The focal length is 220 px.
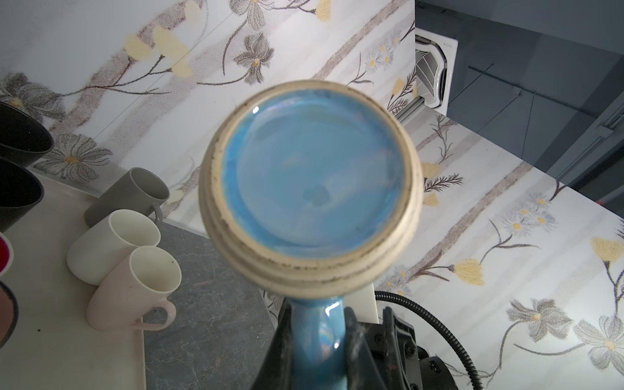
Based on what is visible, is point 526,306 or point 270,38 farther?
point 526,306

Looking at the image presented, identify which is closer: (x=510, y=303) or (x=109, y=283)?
(x=109, y=283)

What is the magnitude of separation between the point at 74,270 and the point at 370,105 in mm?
477

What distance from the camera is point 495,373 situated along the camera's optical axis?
53.7cm

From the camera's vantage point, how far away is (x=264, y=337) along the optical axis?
24.30 inches

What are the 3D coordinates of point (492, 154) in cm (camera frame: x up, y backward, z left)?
(12.3, -74.6, -59.3)

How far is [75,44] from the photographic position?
356 millimetres

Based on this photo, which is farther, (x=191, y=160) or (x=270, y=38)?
(x=191, y=160)

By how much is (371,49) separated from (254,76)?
382 mm

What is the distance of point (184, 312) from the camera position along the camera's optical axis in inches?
17.69

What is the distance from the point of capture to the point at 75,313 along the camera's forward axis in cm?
30.4

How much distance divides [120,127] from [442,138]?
3.182 ft

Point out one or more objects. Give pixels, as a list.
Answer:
- white air vent [434,67]
- dark ceiling [540,51]

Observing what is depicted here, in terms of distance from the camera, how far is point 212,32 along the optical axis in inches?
17.56

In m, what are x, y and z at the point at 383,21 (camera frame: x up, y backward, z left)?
(0.474, -0.644, -0.189)

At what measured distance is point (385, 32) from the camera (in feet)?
2.201

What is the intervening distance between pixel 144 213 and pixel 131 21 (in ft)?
1.035

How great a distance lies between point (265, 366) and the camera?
0.200 ft
